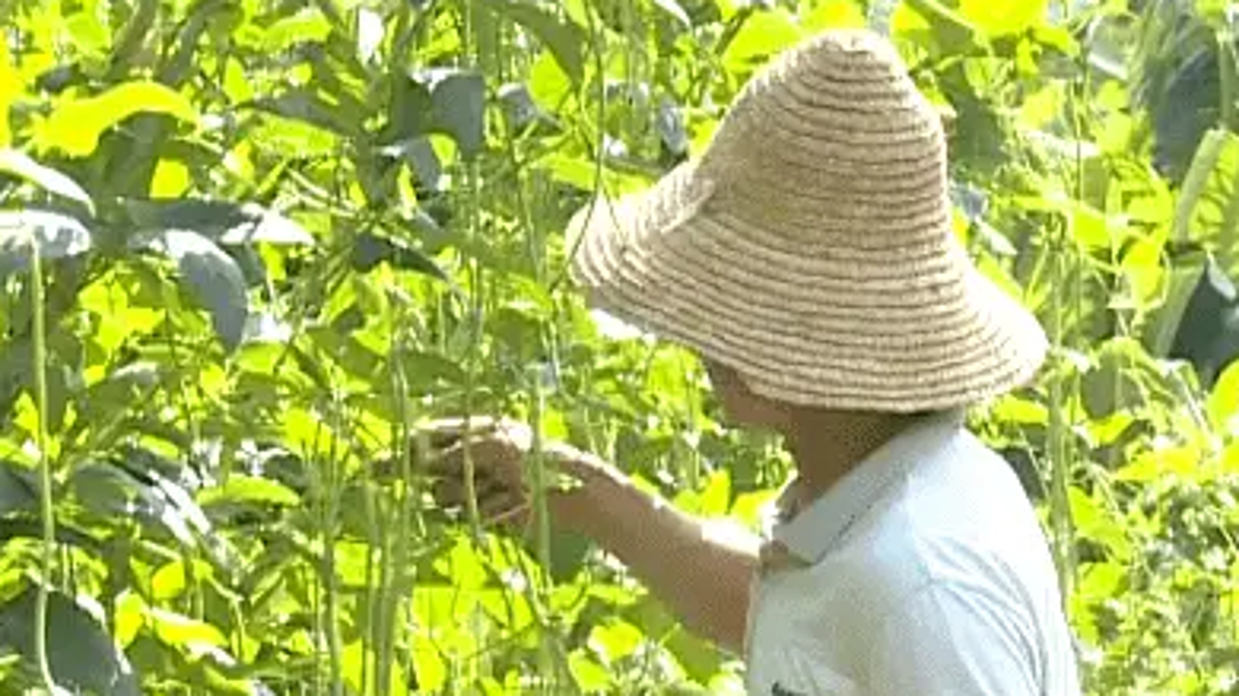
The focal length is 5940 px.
please estimate depth for the straw hat
Answer in a sentence. The straw hat sits about 4.44 m away.
Give me the direct distance from pixel 135,316 to the straw hat at 814,246. Tell me briefly. Roughly 0.59 m in a straight line.
distance camera pixel 135,316
Tell me briefly. Approximately 4.15 m.
Give the depth of pixel 941,659 relative to the camera. Answer in a sentence. It's 4.37 m away.
What's the distance from my viewpoint to pixel 544,154? Answer in a sentence. It's roughly 4.61 m from the lens.
I'd like the distance from the camera to pixel 382,436. Tell me briefly. 4.48 m.
Distance, pixel 544,154 to pixel 382,436? Tell me briefly. Somewhere around 0.29 m.
